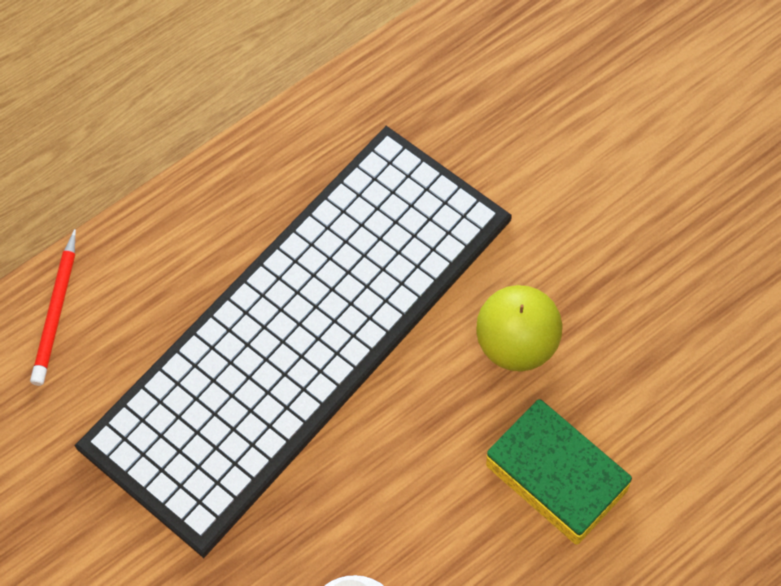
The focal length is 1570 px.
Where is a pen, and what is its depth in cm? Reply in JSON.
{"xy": [54, 313], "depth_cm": 121.1}
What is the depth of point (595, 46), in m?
1.317
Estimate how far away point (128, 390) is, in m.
1.179
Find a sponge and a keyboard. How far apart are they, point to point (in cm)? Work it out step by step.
Sponge: at (558, 471), depth ≈ 112.6 cm
Keyboard: at (292, 339), depth ≈ 118.9 cm
Offset in the image plane ≈ 21.6 cm
Depth offset = 118.9 − 112.6 = 6.3 cm
Total distance = √(offset in the image plane² + depth offset²) = √(21.6² + 6.3²) = 22.5 cm
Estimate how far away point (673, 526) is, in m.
1.137
